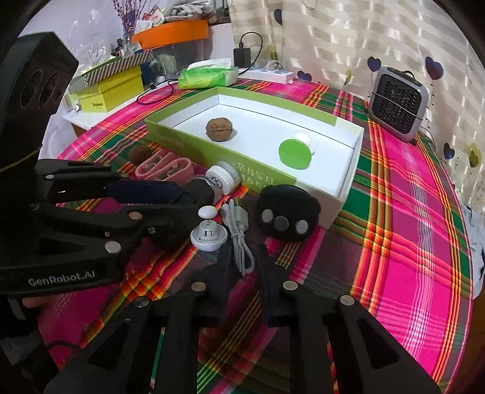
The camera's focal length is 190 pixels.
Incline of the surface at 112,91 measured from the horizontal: 87 degrees
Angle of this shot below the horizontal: 49 degrees
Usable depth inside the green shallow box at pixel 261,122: 0.034m
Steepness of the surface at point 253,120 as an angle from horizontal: 1 degree
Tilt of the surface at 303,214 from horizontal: 54 degrees
